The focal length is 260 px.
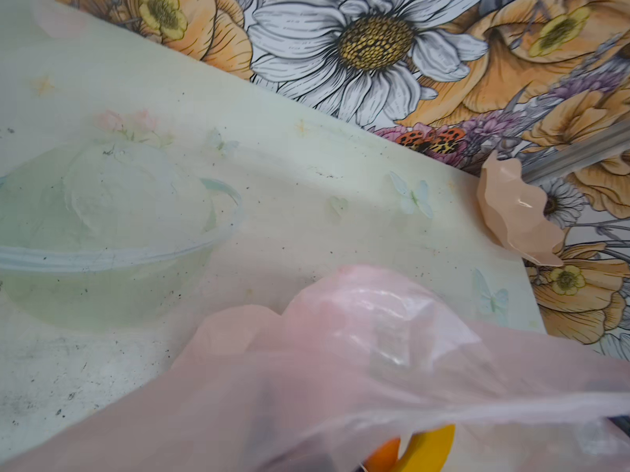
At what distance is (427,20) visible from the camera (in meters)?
0.366

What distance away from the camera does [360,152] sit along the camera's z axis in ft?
1.621

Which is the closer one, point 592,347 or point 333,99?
point 333,99

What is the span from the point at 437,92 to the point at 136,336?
55.1 centimetres

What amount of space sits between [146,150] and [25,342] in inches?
8.03

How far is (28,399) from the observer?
0.185 metres

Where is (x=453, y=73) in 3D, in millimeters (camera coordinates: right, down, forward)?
(218, -244, 446)

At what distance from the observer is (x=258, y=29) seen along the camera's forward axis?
347 millimetres

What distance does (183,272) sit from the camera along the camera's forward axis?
10.71 inches

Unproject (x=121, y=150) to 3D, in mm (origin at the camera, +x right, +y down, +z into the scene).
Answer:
(-219, -91, 274)

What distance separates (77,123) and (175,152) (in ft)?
0.333

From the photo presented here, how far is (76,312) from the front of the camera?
0.214 metres

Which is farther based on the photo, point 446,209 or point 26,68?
point 446,209

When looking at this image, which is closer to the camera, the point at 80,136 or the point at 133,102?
the point at 80,136

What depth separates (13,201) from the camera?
0.211 meters

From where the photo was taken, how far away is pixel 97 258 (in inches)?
9.22

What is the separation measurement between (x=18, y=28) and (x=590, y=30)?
2.394 feet
